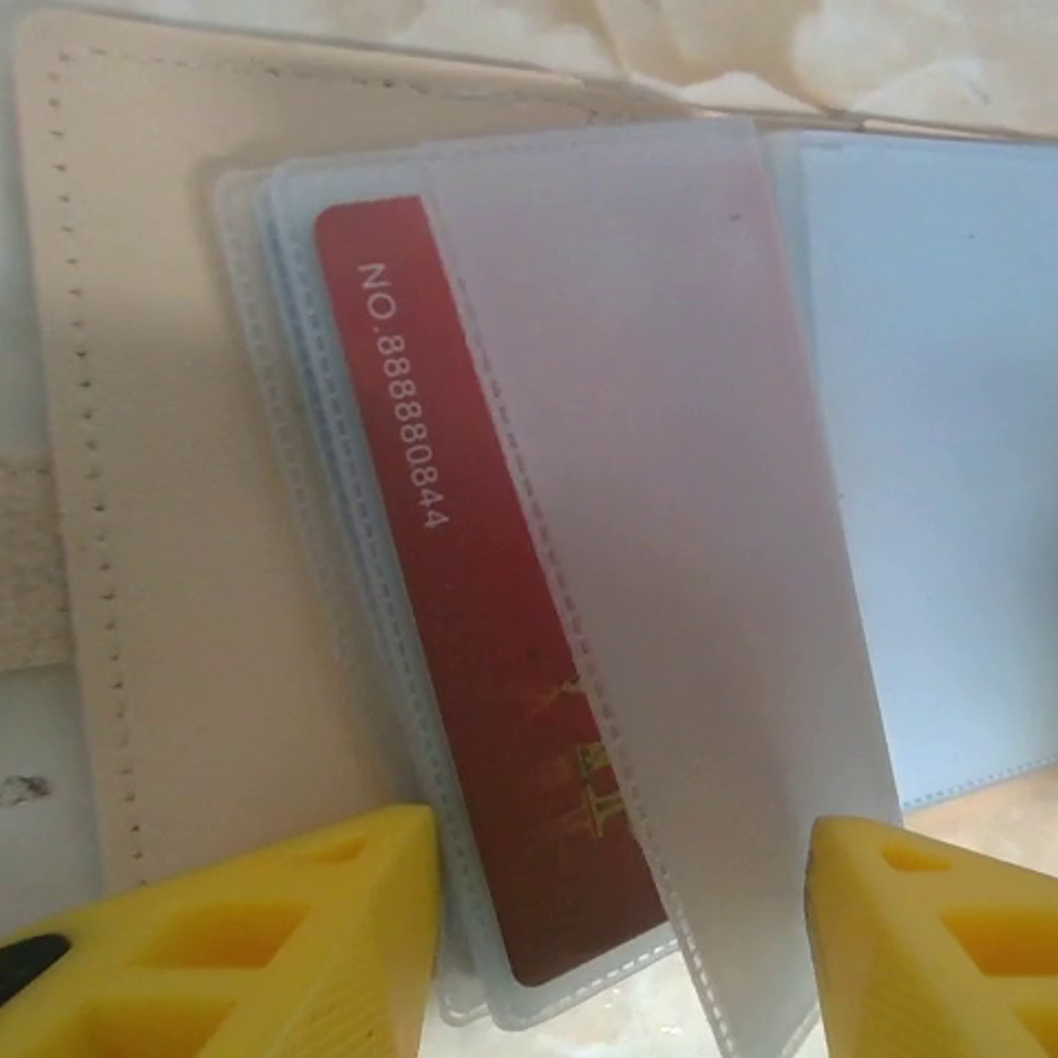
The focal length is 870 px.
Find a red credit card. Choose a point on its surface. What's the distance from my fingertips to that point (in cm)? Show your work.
Where the fingertips would meet: at (626, 854), depth: about 9.4 cm
Red credit card: at (562, 860), depth: about 9.6 cm
Ahead = object depth - fingertip depth = 9.6 - 9.4 = 0.2 cm
Right of the fingertips: about -0.7 cm
Down from the fingertips: about 0.1 cm
Straight-line distance = sqrt(ahead^2 + right^2 + down^2) = sqrt(0.2^2 + (-0.7)^2 + 0.1^2) = 0.7 cm
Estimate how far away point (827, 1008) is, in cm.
8.6
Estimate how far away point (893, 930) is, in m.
0.067
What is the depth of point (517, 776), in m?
0.094
